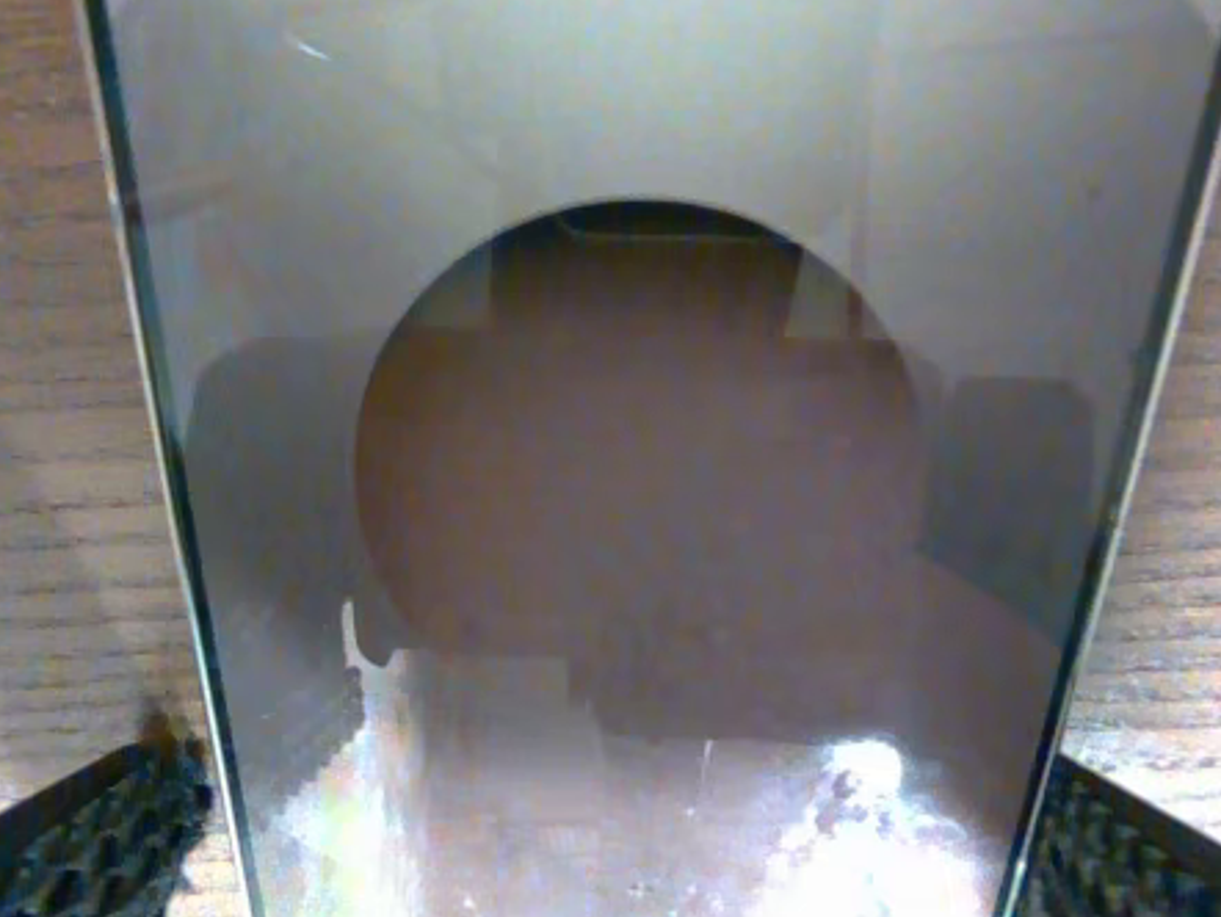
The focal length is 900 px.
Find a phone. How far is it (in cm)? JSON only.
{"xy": [656, 285], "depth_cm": 6.8}
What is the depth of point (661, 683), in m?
0.08
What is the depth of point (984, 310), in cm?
6.8
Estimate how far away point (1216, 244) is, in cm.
7.2
